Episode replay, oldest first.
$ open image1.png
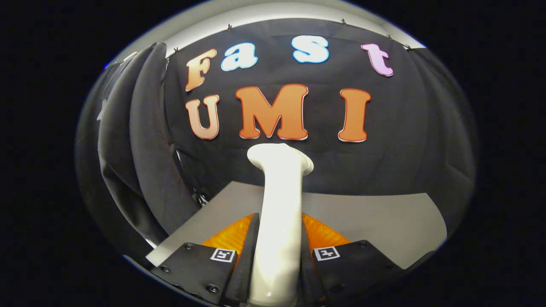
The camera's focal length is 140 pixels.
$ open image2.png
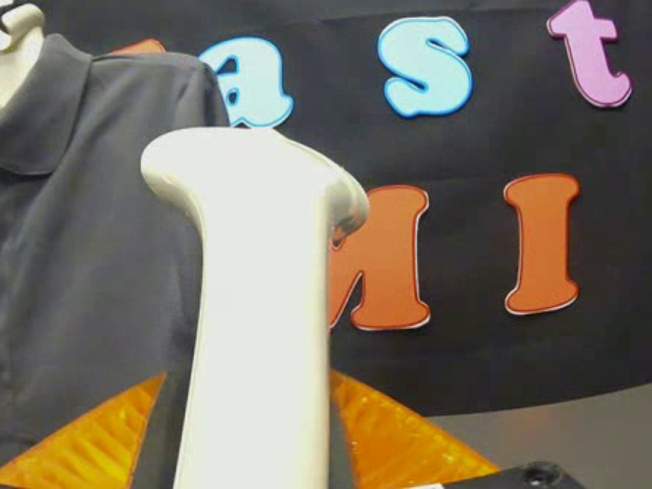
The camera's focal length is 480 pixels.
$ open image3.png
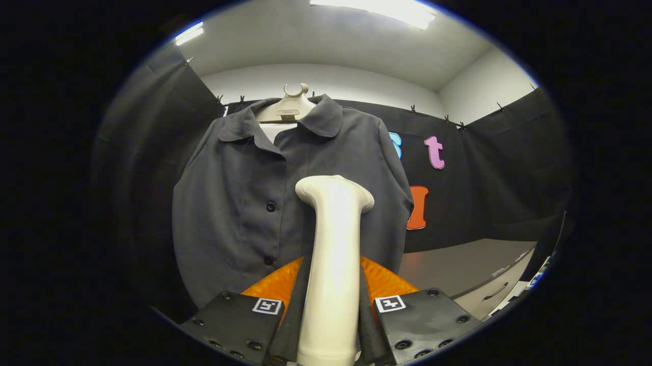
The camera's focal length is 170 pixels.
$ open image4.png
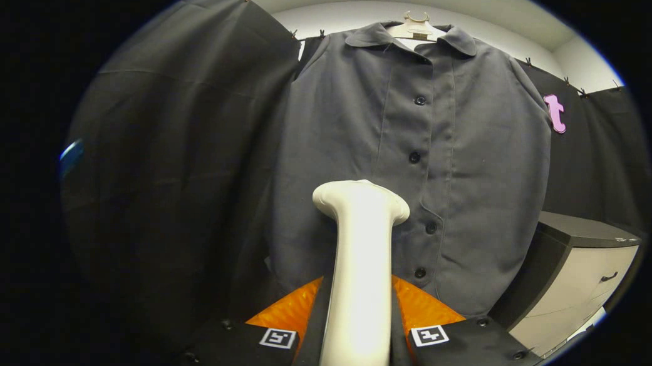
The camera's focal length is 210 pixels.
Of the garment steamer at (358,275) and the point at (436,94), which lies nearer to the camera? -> the garment steamer at (358,275)
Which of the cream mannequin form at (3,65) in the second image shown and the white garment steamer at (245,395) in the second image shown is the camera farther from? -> the cream mannequin form
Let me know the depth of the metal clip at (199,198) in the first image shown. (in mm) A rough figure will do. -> 1195 mm
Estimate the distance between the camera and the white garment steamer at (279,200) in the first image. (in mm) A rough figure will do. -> 113 mm
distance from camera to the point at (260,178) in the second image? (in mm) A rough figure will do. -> 155 mm
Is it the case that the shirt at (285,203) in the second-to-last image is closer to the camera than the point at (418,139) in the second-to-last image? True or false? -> true
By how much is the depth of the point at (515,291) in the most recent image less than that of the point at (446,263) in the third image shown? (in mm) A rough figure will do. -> 170 mm
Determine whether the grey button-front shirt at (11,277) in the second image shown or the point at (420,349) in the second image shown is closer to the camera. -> the grey button-front shirt at (11,277) in the second image shown
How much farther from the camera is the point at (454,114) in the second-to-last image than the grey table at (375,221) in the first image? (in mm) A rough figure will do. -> 1600 mm
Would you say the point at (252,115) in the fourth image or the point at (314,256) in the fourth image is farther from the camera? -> the point at (252,115) in the fourth image
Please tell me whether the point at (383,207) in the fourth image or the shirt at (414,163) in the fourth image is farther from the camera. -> the shirt at (414,163) in the fourth image
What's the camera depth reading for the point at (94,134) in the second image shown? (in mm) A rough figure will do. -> 336 mm
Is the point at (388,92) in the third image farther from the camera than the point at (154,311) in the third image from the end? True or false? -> true
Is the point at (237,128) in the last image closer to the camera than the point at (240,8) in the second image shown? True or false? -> true
